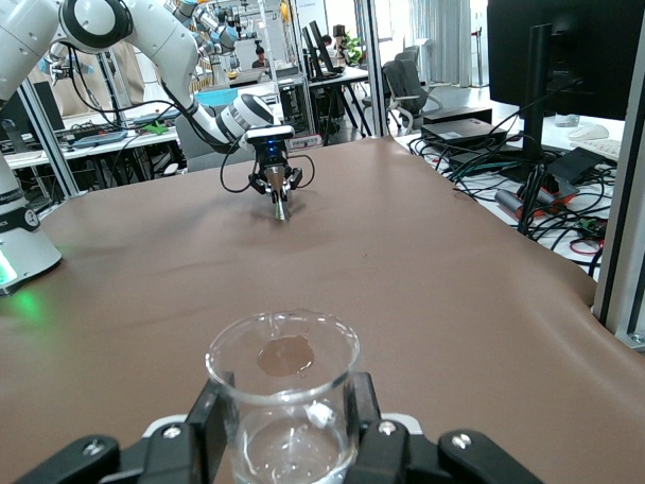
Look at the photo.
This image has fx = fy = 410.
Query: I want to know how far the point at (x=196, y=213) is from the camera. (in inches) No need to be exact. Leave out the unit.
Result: 43
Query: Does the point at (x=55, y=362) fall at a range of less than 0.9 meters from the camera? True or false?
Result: True
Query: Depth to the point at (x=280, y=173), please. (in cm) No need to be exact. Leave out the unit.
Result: 92
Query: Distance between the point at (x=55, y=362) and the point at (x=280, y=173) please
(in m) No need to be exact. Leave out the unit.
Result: 0.55
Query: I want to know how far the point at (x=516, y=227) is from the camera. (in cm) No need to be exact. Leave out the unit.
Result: 78
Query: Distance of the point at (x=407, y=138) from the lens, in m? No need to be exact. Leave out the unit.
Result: 1.47
